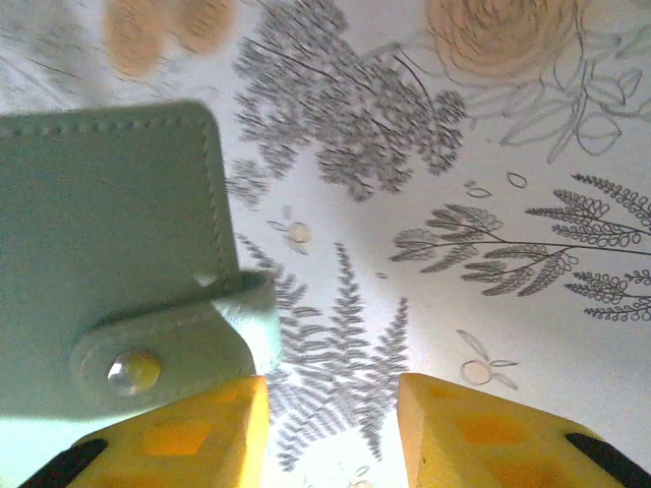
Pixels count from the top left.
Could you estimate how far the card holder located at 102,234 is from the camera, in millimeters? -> Somewhere near 80 mm.
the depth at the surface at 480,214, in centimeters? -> Depth: 11.2 cm.
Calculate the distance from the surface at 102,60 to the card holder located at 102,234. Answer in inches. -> Estimated: 5.5 in.
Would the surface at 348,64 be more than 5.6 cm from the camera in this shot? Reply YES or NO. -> YES
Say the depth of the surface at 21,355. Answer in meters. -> Estimated at 0.083 m.
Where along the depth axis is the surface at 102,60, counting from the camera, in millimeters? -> Depth: 179 mm.
